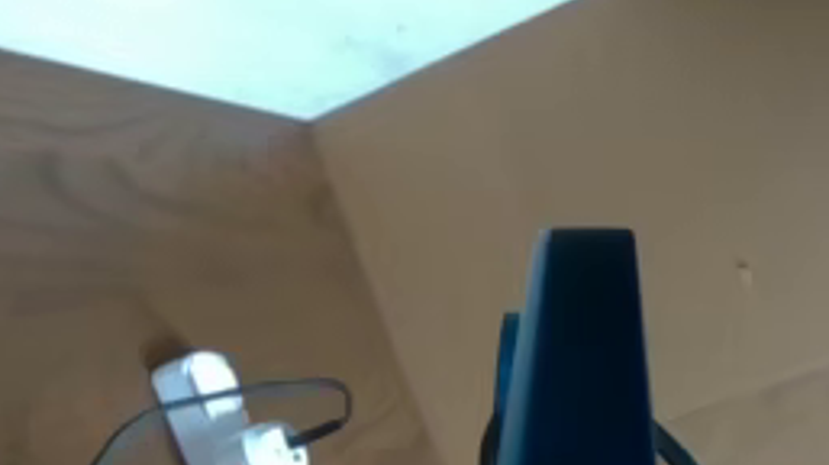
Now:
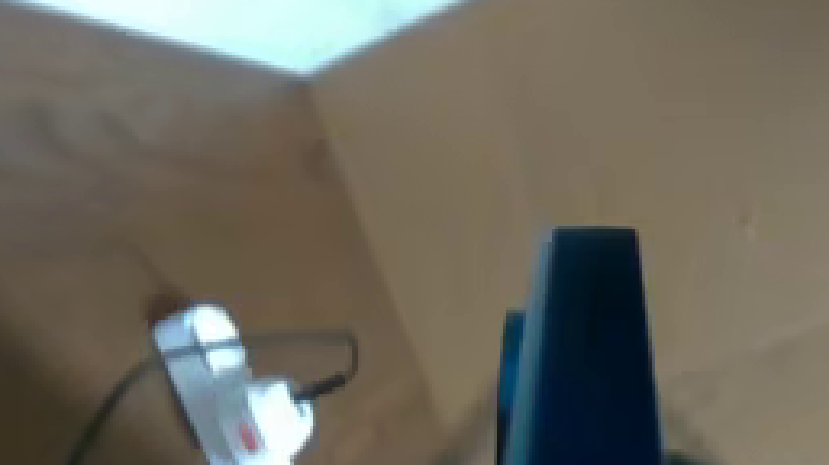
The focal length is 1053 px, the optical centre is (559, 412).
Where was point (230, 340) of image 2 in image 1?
[228, 388]
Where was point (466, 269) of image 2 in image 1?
[466, 311]
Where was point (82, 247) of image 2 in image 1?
[84, 293]
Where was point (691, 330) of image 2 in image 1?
[688, 373]
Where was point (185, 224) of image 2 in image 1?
[187, 269]
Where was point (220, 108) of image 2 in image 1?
[225, 154]
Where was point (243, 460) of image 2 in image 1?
out of view
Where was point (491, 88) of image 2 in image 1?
[492, 135]
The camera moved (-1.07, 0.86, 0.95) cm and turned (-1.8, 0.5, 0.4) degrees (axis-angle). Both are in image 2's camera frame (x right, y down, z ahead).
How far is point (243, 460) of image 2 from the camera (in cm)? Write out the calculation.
Match in image 1: out of view, so can't triangulate
Depth by eye ~ 64.5 cm
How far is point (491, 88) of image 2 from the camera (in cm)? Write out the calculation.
Match in image 1: (492, 135)
Lens distortion: small
Corrected for the turn = (492, 135) rotated by (1.8, -0.5, -0.4) degrees = (480, 100)
Disparity in y = 100 - 88 = 12 px
Pixels from centre = 100 - 412 = -312 px
Depth = (focal length * move down - pixels from centre * move ahead) / disparity = (1053 * 0.86 - (-312) * 0.95) / 12 = (905.58 - (-296.4)) / 12 = 1201.98 / 12 = 100.2 cm
